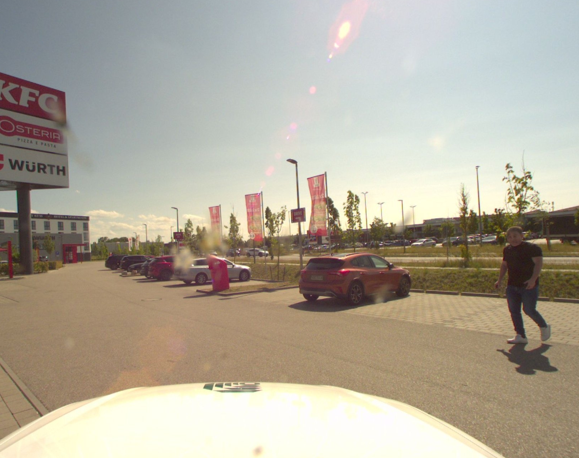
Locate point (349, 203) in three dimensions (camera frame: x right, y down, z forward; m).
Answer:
(3.15, -1.35, 20.44)

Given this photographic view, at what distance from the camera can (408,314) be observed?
8.77m

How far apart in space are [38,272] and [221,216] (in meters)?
21.1

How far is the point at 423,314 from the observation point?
8.65 meters

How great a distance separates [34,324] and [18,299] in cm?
723

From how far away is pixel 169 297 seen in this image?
12.8 m

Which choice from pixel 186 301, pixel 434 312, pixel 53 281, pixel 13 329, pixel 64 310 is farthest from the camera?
pixel 53 281

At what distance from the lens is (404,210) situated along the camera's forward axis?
164ft

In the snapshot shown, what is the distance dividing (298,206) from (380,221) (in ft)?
132

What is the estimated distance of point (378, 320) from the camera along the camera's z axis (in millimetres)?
7935

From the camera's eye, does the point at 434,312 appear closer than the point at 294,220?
Yes

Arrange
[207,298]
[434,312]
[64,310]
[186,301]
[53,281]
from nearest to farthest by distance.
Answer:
[434,312] → [64,310] → [186,301] → [207,298] → [53,281]

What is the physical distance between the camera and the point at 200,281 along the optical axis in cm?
1784

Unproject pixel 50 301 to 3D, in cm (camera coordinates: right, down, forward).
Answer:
(-926, 275, 1189)

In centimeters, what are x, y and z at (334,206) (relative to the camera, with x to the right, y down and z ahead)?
(385, -197, 3352)

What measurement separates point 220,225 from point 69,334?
95.3ft

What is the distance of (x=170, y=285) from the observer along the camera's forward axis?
18.4 m

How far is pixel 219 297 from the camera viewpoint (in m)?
12.4

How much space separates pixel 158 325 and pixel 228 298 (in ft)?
16.1

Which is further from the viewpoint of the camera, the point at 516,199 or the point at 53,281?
the point at 53,281

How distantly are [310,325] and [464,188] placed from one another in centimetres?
2114

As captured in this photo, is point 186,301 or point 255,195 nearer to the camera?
point 186,301

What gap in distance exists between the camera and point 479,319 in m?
8.07
